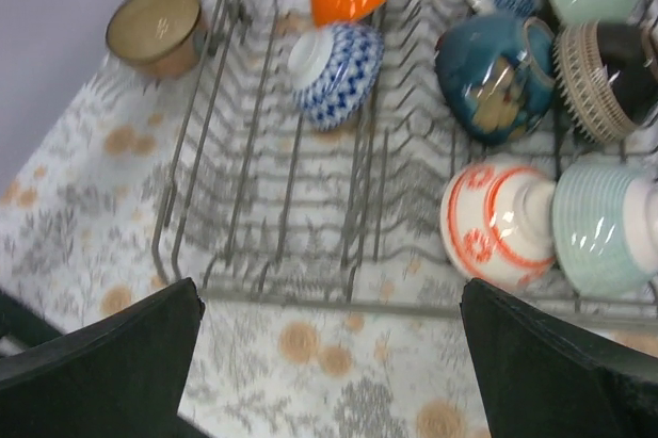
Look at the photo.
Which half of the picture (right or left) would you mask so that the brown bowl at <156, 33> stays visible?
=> right
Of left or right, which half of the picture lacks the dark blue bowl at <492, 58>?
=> left
